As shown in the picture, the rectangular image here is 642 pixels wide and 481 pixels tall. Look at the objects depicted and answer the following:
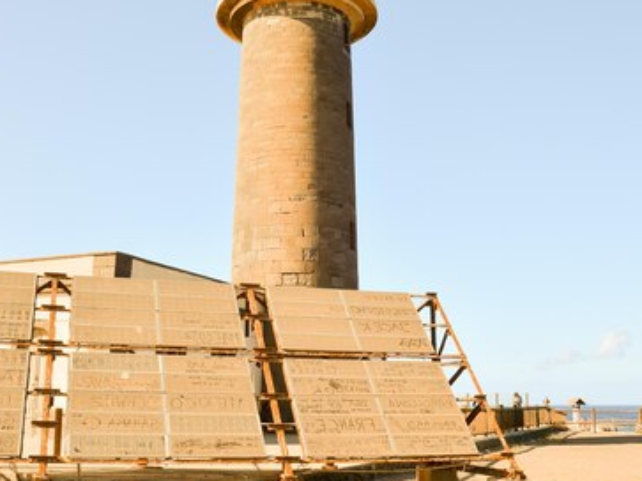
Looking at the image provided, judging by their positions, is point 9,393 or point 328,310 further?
point 328,310

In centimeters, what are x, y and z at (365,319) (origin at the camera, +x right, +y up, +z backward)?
(80, -145, -1333)

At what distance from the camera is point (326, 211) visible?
1796 centimetres

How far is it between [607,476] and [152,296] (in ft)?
36.9

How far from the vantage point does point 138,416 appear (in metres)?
10.2

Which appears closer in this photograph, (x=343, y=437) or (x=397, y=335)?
(x=343, y=437)

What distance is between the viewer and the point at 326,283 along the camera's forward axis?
58.0 ft

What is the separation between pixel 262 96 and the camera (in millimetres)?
18524

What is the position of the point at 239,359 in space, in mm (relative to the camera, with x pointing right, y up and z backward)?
(-1363, -1970, -11690)

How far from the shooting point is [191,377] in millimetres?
11087

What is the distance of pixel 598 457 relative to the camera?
2085 cm

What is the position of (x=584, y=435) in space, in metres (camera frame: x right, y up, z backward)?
(11.21, -8.33, -32.13)

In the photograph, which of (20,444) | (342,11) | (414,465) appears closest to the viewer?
(20,444)

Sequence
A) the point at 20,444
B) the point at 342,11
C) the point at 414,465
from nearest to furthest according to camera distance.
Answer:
the point at 20,444
the point at 414,465
the point at 342,11

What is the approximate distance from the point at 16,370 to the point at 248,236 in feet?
28.1

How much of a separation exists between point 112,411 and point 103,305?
213 centimetres

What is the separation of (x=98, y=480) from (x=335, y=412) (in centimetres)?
381

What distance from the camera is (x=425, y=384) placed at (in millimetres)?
12607

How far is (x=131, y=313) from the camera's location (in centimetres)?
1173

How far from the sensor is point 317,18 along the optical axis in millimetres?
18868

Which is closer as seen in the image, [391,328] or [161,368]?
[161,368]

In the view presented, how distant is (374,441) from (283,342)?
220 cm

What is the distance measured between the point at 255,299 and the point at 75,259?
7.28m
